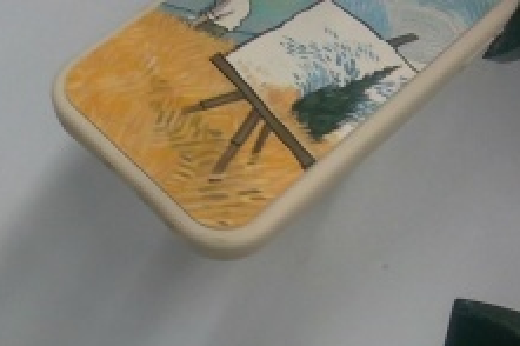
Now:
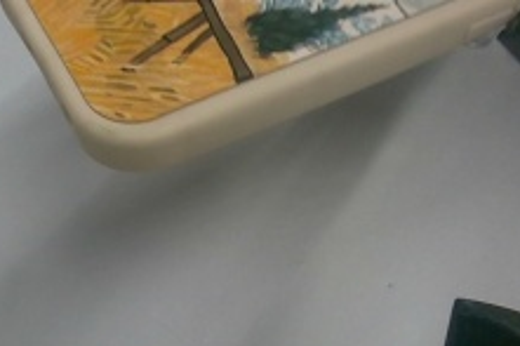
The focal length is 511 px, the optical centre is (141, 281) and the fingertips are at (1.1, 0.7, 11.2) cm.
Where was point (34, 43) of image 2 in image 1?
[120, 168]
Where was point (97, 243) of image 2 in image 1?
[126, 265]
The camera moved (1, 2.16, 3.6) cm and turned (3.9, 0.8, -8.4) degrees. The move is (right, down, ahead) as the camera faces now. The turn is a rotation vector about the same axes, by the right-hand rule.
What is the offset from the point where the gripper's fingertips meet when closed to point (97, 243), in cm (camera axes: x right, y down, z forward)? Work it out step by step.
Same point in image 1: (126, 265)
Lens distortion: small
Corrected for the turn = (126, 265) rotated by (-3.9, -0.8, 8.4) degrees = (119, 297)
Disparity in y = 297 - 243 = 54 px
Pixels from centre = 297 - 281 = 16 px
Depth = (focal length * move down - pixels from centre * move ahead) / disparity = (511 * 2.16 - 16 * 3.6) / 54 = (1103.76 - 57.6) / 54 = 1046.16 / 54 = 19.4 cm
Right of the camera = (x - centre x) * depth / focal length = (97 - 141) * 19.4 / 511 = -1.7 cm
Down from the camera = (y - centre y) * depth / focal length = (243 - 281) * 19.4 / 511 = -1.4 cm
From the fingertips = (right, down, depth) - fingertips = (-1.7, -1.4, 19.4) - (1.1, 0.7, 11.2) = (-2.8, -2.1, 8.2) cm
Between the fingers? no
